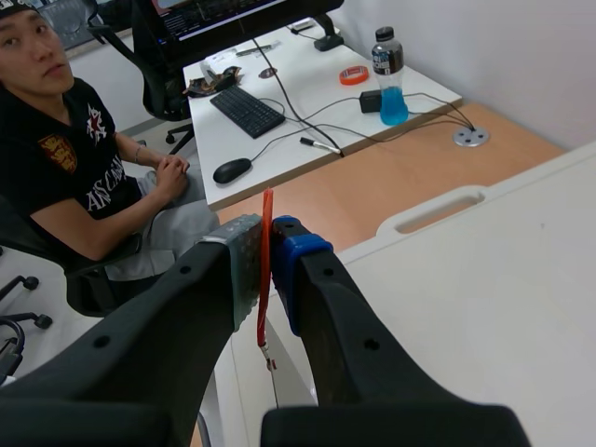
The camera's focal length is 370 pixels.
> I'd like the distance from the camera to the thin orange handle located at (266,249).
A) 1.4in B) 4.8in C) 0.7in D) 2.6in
B
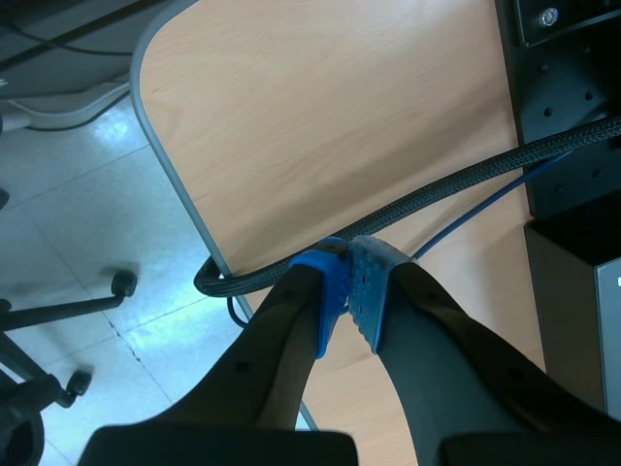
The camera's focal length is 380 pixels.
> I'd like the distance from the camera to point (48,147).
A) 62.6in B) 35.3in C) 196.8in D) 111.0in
B
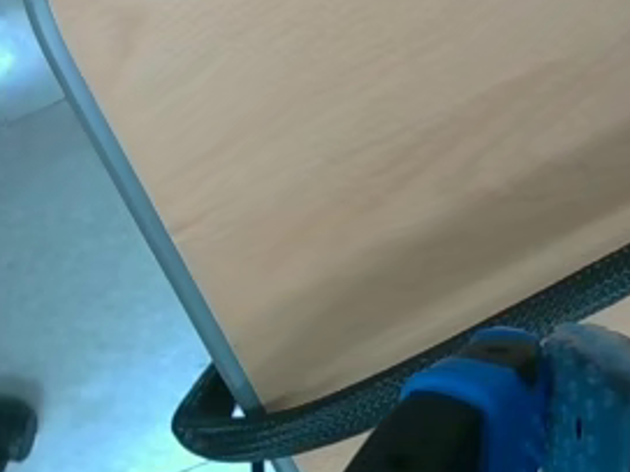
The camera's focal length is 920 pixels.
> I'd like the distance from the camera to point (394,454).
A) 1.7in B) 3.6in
B
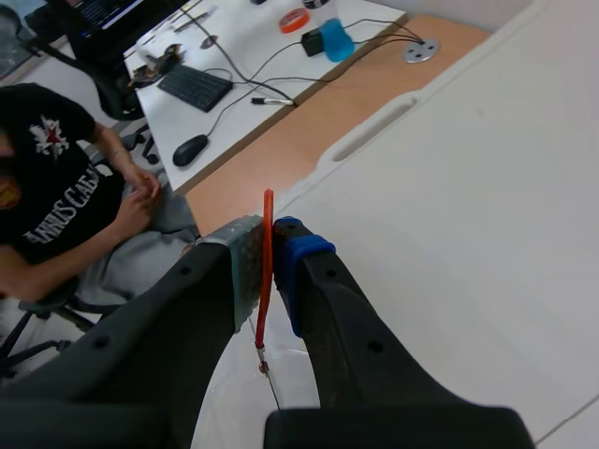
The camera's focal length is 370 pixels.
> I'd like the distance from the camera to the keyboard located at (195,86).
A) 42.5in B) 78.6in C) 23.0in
A
